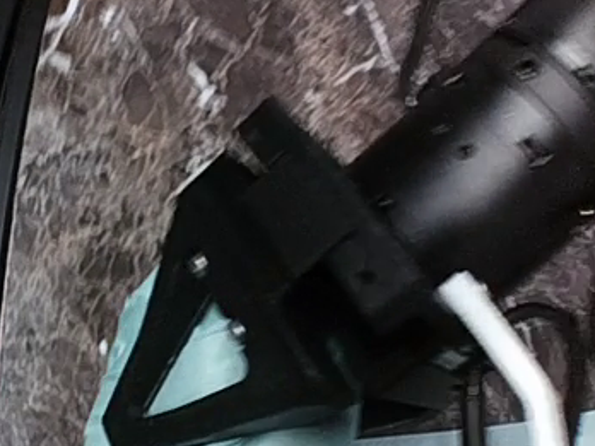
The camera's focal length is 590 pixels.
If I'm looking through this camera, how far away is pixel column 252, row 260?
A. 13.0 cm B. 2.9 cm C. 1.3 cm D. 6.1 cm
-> A
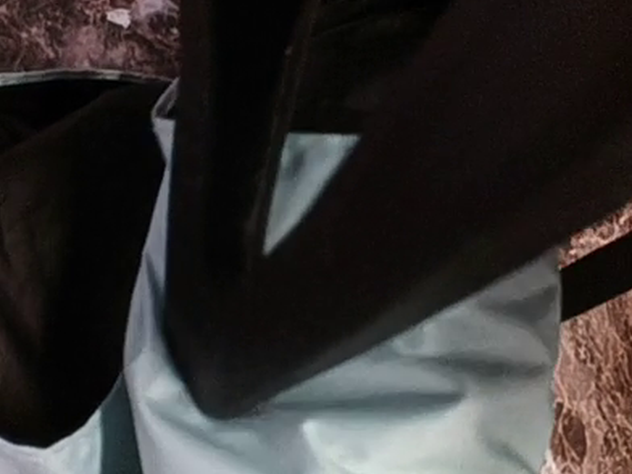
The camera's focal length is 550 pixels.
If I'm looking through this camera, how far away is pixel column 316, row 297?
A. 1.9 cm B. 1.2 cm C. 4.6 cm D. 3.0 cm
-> C
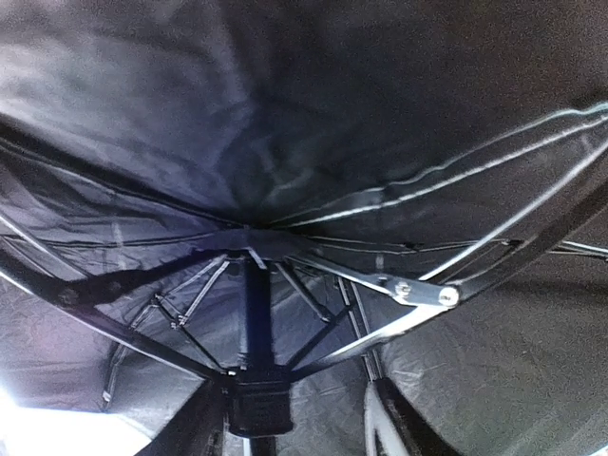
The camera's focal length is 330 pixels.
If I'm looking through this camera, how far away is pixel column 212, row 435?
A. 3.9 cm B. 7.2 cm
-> B
